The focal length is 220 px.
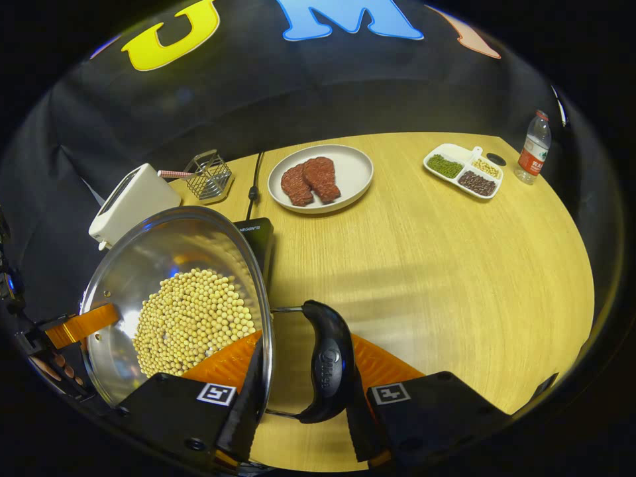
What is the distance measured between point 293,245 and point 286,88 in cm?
44.4

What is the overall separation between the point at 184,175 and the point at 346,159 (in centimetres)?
36.1

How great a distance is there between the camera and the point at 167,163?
0.55 meters

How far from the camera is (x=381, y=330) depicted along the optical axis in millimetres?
237

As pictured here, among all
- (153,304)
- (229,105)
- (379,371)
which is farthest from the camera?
(229,105)

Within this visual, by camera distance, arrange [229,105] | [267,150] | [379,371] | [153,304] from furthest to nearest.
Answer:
[267,150], [229,105], [153,304], [379,371]

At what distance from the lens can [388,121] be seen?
476mm

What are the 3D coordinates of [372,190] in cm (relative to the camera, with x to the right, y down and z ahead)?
(10.3, -10.1, 37.9)

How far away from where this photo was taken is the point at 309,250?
337 mm

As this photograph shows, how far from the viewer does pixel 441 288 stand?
9.61 inches

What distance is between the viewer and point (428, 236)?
296 mm

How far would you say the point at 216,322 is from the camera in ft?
0.54

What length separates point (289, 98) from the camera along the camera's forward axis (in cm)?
43.1

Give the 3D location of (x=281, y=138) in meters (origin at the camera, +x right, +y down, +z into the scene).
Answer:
(-0.099, -0.323, 0.535)

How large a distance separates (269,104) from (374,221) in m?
0.43

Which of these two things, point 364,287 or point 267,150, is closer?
point 364,287

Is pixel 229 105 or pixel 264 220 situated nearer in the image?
pixel 264 220

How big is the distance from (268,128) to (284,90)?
135 mm

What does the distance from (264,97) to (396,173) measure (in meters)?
0.39

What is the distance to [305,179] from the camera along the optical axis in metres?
0.39

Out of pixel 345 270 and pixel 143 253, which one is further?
pixel 345 270

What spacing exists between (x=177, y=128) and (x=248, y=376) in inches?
27.36

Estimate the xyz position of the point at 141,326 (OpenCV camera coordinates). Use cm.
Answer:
(-20.7, 11.8, 16.7)
